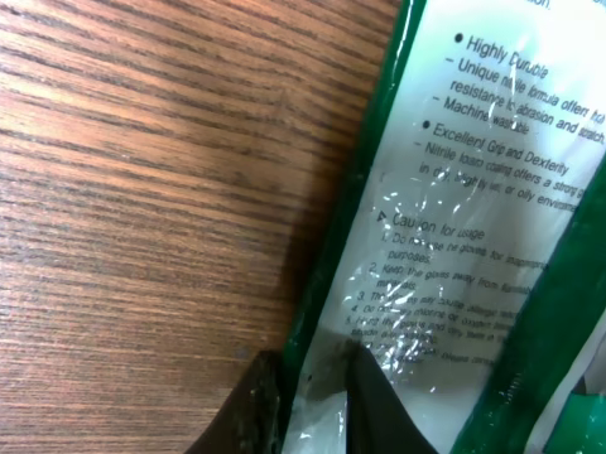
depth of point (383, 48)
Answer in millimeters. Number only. 78
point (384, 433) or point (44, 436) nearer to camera point (384, 433)
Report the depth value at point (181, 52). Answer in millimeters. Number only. 69
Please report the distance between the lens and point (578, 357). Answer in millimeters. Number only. 106
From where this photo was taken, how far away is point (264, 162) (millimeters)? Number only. 79
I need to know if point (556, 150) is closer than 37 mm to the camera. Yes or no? no
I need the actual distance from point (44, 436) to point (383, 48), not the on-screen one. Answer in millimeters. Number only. 106
